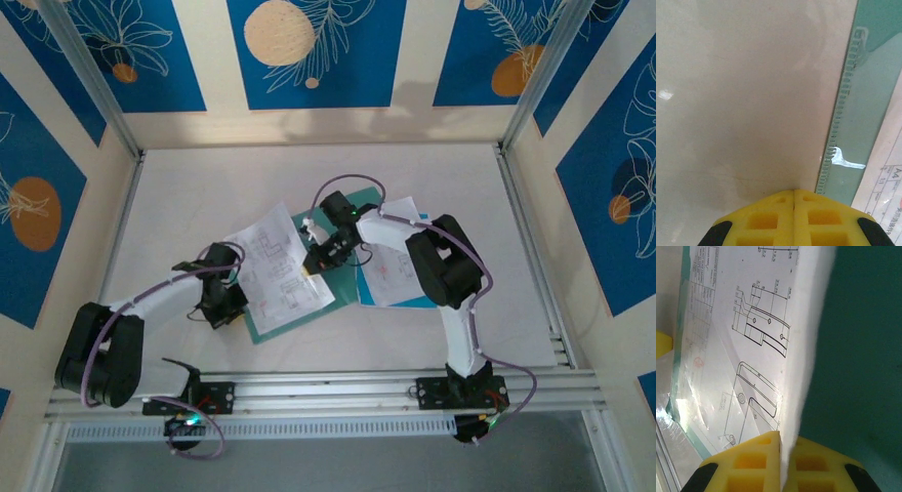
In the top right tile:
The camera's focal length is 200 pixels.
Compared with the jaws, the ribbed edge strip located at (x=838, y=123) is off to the right.
